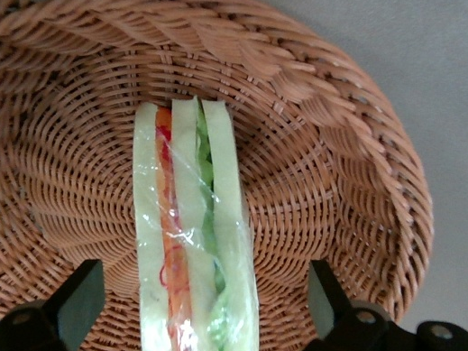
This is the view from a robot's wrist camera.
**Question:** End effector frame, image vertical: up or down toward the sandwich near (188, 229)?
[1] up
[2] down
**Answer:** [1]

